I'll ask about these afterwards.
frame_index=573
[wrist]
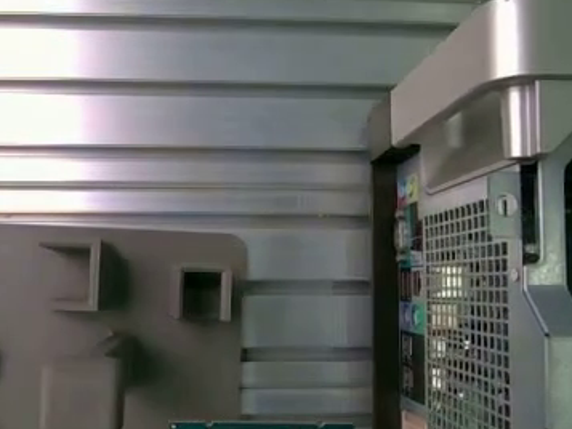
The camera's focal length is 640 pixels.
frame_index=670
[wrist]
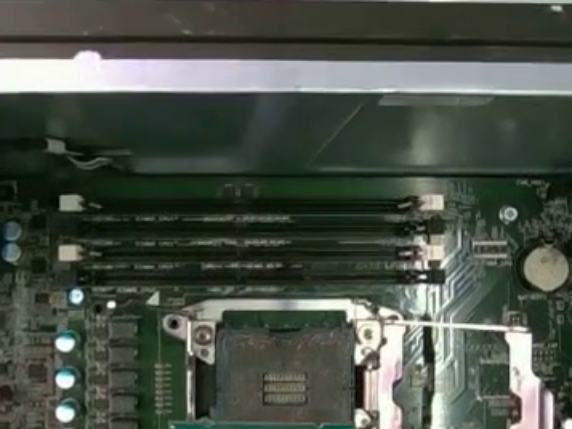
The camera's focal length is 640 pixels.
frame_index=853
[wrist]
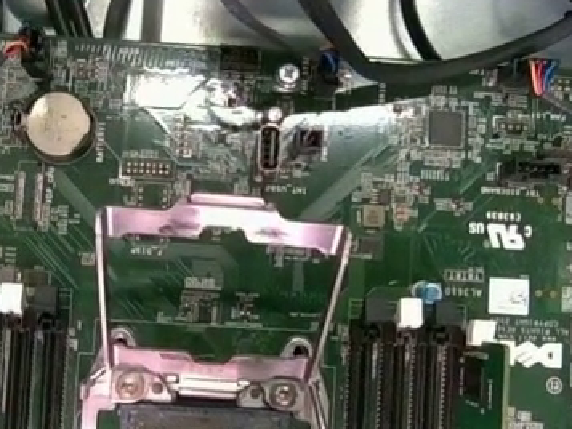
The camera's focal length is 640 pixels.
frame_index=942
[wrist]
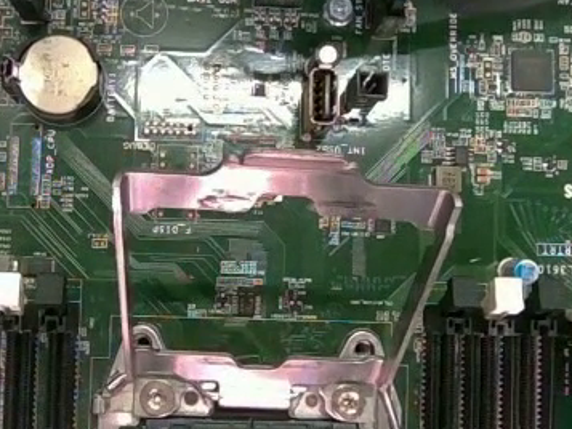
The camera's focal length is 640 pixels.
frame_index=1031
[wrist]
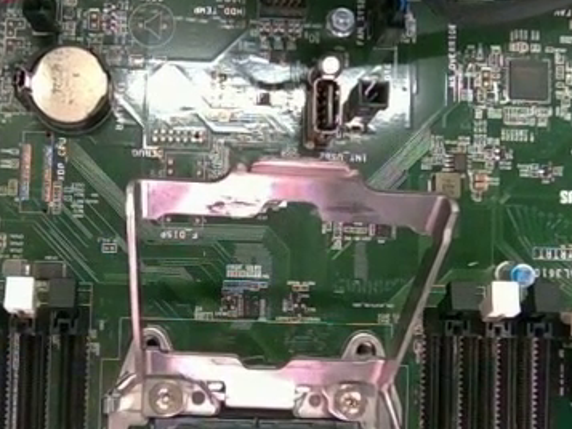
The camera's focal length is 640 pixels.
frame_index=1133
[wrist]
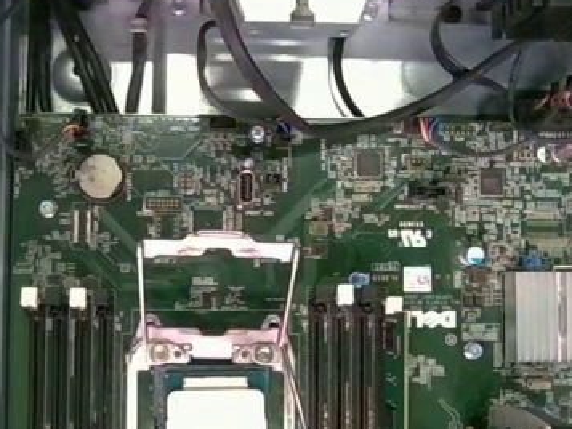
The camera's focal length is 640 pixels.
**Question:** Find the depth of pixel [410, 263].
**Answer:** 11.8 inches.

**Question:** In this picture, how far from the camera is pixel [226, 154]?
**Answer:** 11.6 inches or so.

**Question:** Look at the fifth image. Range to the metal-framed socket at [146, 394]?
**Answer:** 6.0 inches from the camera.

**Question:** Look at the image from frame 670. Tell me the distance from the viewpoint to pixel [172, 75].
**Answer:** Approximately 4.9 inches.

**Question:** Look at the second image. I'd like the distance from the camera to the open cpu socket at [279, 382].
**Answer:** 10.5 inches or so.

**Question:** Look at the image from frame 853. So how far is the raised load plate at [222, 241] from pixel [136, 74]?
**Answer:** It's about 2.4 inches.

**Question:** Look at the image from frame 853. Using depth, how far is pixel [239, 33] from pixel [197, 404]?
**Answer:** It comes to 5.0 inches.

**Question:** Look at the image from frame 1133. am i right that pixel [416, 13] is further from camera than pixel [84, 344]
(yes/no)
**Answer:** Yes

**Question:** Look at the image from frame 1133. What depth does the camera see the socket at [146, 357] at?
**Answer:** About 10.8 inches from the camera.

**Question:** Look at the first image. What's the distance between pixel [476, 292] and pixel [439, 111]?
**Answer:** Just about 3.1 inches.

